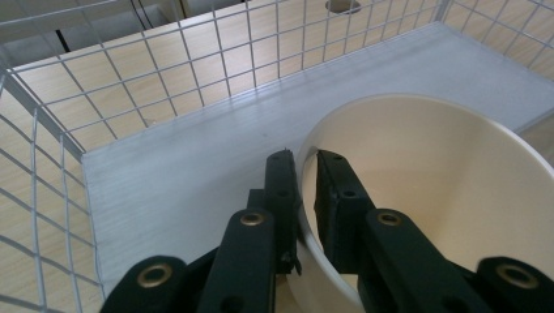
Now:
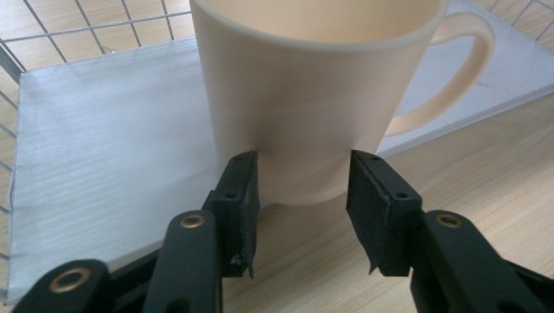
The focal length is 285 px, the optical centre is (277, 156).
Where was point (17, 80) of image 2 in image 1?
[79, 159]
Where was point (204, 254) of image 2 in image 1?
on the gripper
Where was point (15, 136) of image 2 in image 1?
[88, 213]
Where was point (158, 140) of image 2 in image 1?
[209, 204]
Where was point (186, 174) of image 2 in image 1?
hidden
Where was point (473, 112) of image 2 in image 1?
hidden
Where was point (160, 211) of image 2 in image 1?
hidden
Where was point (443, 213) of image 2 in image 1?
on the gripper
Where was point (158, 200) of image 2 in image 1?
hidden
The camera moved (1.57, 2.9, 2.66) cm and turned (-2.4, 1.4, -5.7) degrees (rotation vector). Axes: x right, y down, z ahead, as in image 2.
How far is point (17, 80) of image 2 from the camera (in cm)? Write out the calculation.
Same point in image 1: (79, 159)
Lens distortion: small
Without the rotation = (79, 159) rotated by (2.4, -1.4, 5.7) degrees = (69, 127)
Disparity in x = 69 - 17 = 52 px
Pixels from centre = 69 - 277 = -208 px
Depth = (focal length * move right - pixels from centre * move ahead) / disparity = (285 * 1.57 - (-208) * 2.66) / 52 = (447.45 - (-553.28)) / 52 = 1000.73 / 52 = 19.2 cm
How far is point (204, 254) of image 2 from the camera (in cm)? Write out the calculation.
Same point in image 1: it moves with the camera, so can't triangulate
Estimated depth: about 5.8 cm
